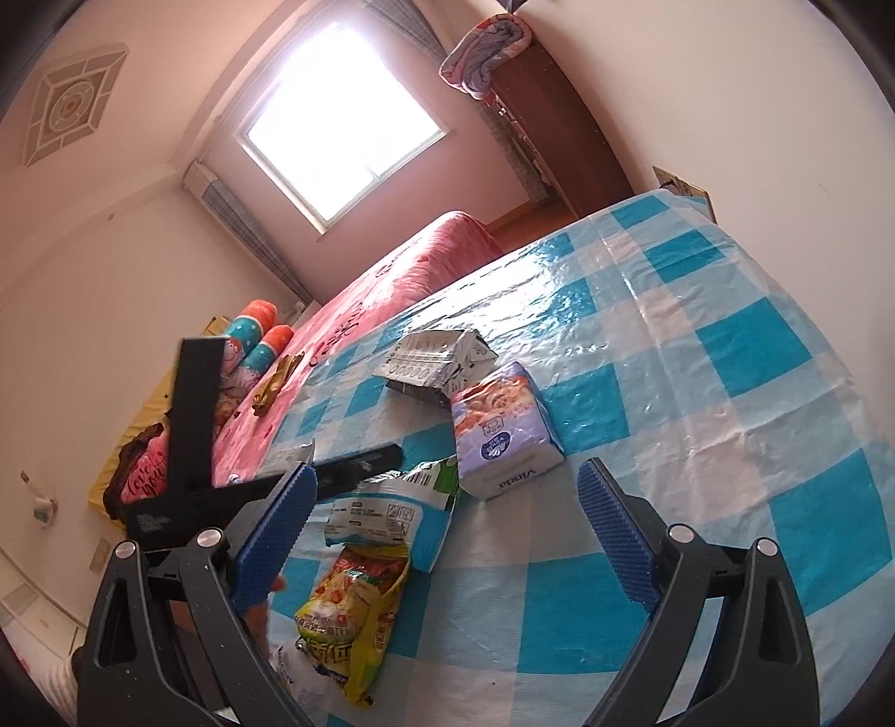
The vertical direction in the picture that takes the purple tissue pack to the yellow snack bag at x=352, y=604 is down.
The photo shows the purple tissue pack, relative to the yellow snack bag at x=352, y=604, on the right.
